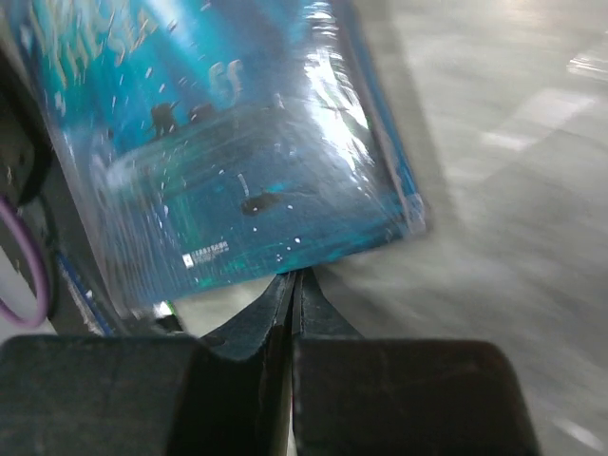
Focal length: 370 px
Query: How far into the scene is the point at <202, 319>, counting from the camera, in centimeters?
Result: about 18.9 cm
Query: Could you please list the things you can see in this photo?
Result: I can see a glossy illustrated book or booklet, a pale surface, a purple cord-like loop, some dark items at the left and the dark gripper jaws.
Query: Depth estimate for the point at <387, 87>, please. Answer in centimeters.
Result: about 12.0 cm
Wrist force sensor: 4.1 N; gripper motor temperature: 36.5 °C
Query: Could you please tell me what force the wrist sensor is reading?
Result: It reads 4.1 N.
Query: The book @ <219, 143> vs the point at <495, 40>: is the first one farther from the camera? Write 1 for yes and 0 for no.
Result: 1
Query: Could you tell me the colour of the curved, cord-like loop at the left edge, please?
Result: The curved loop is purple.
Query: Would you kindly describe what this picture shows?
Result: It is a slightly blurry close-up from a gripper's camera, with the dark jaws at the bottom pointing towards a shiny, illustrated book-like item lying on a pale surface.
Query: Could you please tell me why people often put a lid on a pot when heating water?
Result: A lid keeps heat and steam in, so the water boils sooner.
